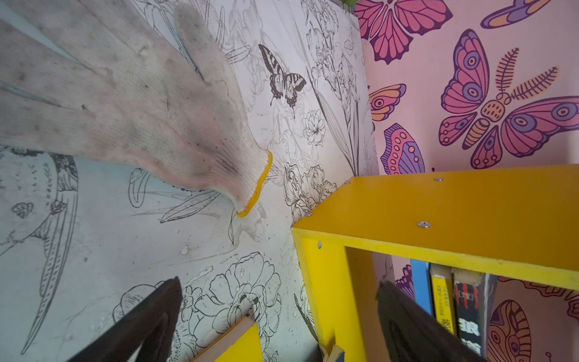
[request] Report the depth value at the point at <480, 251>.
[reply] ~14.7 cm
[request] Can you tell how far the point at <302, 237> is from the camera?
[reply] ~25.7 cm
[request] I'd like the distance from the camera to the point at <313, 159>.
[reply] ~31.2 cm
